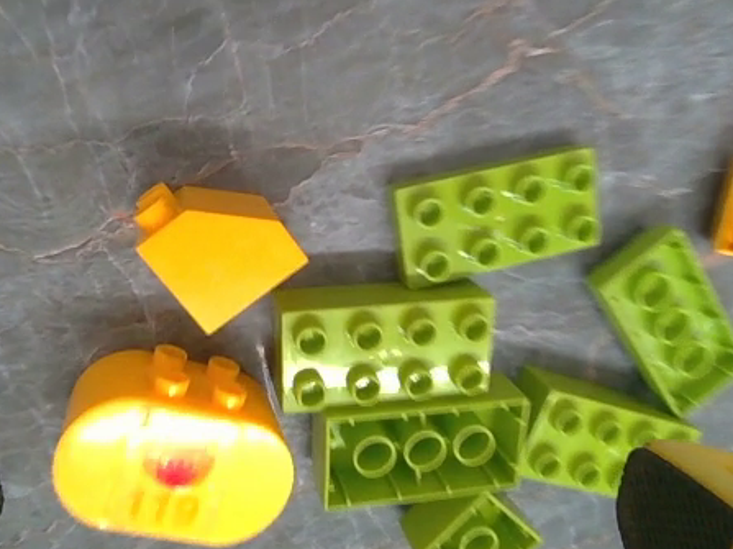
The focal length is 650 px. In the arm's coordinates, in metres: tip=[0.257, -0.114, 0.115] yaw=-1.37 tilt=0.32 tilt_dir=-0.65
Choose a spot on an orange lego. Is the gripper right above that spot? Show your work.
Orange lego: at (220, 249)
Spot straight below the gripper: (243, 304)
Gap right in the picture ~ -0.005 m
Gap up in the picture ~ 0.015 m
Picture right, in the arm's axes = (cos(yaw), sin(yaw)) = (cos(-1.37), sin(-1.37)) = (0.199, -0.980)
Picture up, in the arm's axes = (-sin(yaw), cos(yaw)) = (0.980, 0.199)
Move = gap right * picture right + gap up * picture up = -0.005 * (0.199, -0.980) + 0.015 * (0.980, 0.199) = (0.014, 0.008) m
Goal = tip + move = (0.257, -0.114) + (0.014, 0.008) = (0.271, -0.106) m
Distance to move = sqrt(0.014**2 + 0.008**2) = 0.016 m
Lined up (within 0.02 m)? 0.016 < 0.02, so yes
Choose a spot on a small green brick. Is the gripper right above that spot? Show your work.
Small green brick: at (366, 343)
Spot straight below the gripper: (243, 304)
Gap right in the picture ~ 0.036 m
Gap up in the picture ~ -0.019 m
Picture right, in the arm's axes = (cos(yaw), sin(yaw)) = (cos(-1.37), sin(-1.37)) = (0.199, -0.980)
Picture up, in the arm's axes = (-sin(yaw), cos(yaw)) = (0.980, 0.199)
Move = gap right * picture right + gap up * picture up = 0.036 * (0.199, -0.980) + (-0.019) * (0.980, 0.199) = (-0.011, -0.039) m
Goal = tip + move = (0.257, -0.114) + (-0.011, -0.039) = (0.246, -0.153) m
Distance to move = sqrt((-0.011)**2 + (-0.039)**2) = 0.041 m
Lined up (within 0.02 m)? 0.041 >= 0.02, so no
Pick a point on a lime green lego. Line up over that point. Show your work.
Lime green lego: at (655, 290)
Spot straight below the gripper: (243, 304)
Gap right in the picture ~ 0.139 m
Gap up in the picture ~ -0.016 m (measured in the arm's xy plane; from this camera angle, the point appears above the landing spot)
Picture right, in the arm's axes = (cos(yaw), sin(yaw)) = (cos(-1.37), sin(-1.37)) = (0.199, -0.980)
Picture up, in the arm's axes = (-sin(yaw), cos(yaw)) = (0.980, 0.199)
Move = gap right * picture right + gap up * picture up = 0.139 * (0.199, -0.980) + (-0.016) * (0.980, 0.199) = (0.012, -0.139) m
Goal = tip + move = (0.257, -0.114) + (0.012, -0.139) = (0.269, -0.253) m
Distance to move = sqrt(0.012**2 + (-0.139)**2) = 0.140 m
Lined up before moving (within 0.02 m)? 0.140 >= 0.02, so no
